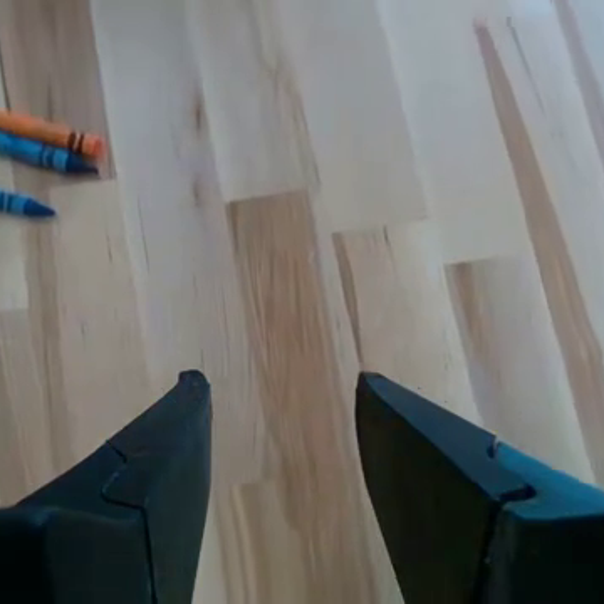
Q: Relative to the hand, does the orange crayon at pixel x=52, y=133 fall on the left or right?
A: Left
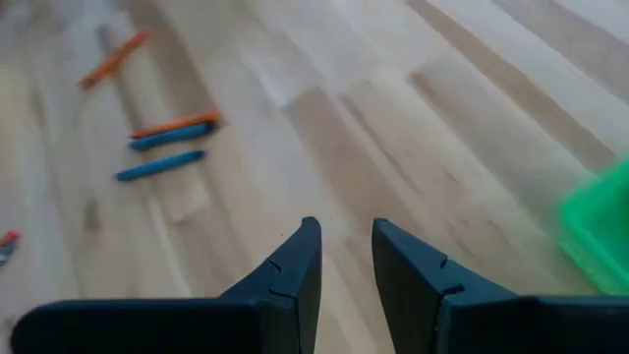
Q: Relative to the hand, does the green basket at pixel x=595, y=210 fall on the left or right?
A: Right
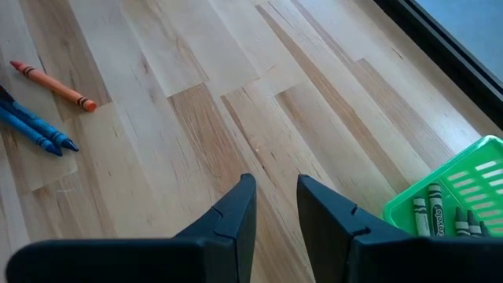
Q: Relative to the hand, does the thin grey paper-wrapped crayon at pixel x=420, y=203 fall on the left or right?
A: Right
